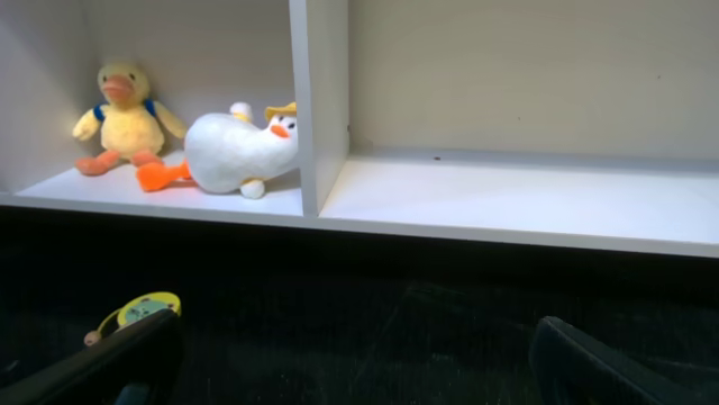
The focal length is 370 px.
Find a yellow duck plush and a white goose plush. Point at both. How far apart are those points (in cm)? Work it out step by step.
Yellow duck plush: at (128, 117), depth ≈ 41.6 cm
White goose plush: at (238, 155), depth ≈ 33.5 cm
Difference in the image plane ≈ 16.2 cm
Depth difference = 41.6 - 33.5 = 8.1 cm
Distance = √(difference in the image plane² + depth difference²) = √(16.2² + 8.1²) = 18.1 cm
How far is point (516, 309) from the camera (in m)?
0.34
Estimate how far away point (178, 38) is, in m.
0.44
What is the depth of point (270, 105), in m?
0.46
